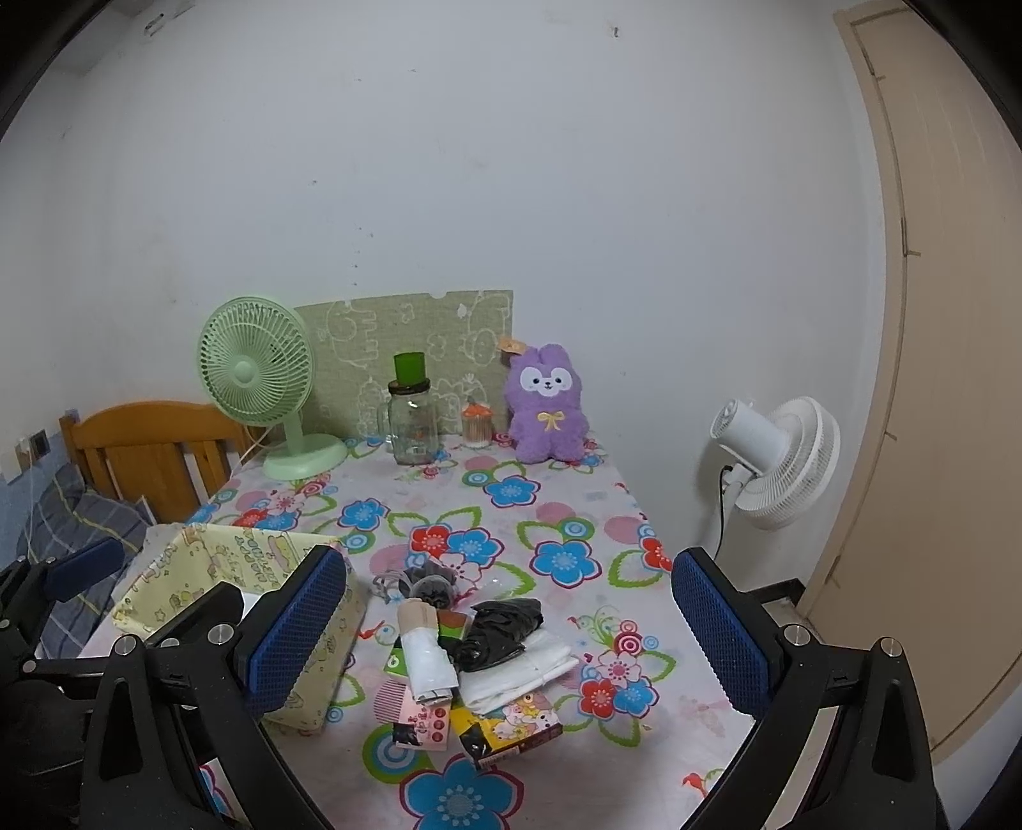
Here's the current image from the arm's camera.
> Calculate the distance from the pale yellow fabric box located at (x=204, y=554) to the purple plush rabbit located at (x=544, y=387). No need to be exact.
0.57 m
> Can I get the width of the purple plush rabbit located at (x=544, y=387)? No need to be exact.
0.12 m
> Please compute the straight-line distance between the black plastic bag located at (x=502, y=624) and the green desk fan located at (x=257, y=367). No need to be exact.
0.50 m
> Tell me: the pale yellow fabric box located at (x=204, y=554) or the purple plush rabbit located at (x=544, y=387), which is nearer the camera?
the pale yellow fabric box
